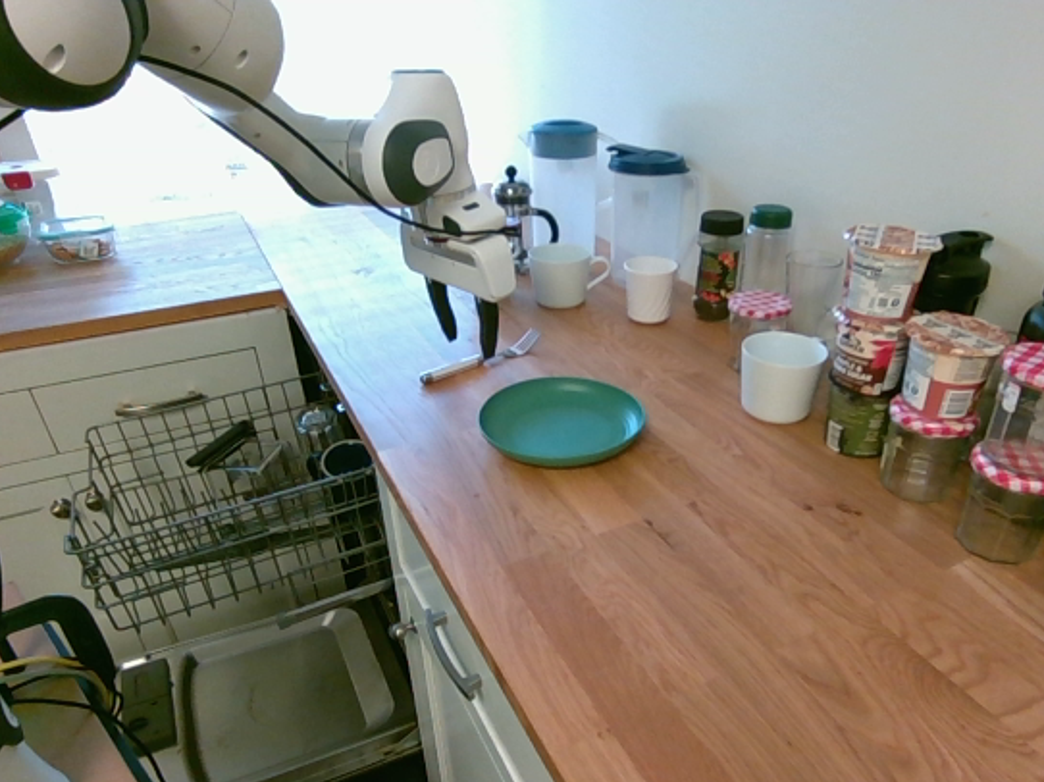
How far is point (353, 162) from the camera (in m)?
0.775
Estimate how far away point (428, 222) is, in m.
0.888
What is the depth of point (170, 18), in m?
0.524
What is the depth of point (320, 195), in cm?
82.4
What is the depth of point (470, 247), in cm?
87.3
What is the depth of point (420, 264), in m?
0.996
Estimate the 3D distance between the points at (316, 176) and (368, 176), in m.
0.071
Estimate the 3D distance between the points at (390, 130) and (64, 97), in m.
0.364
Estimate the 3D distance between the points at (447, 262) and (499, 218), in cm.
10.3
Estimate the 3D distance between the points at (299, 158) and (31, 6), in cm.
40.3
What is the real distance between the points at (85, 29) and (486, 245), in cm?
48.6
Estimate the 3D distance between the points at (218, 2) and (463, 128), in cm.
34.5
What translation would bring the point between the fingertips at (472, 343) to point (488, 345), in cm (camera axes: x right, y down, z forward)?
2.7, 1.0, -4.5
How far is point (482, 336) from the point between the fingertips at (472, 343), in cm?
5.7
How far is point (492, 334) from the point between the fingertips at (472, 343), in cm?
6.2
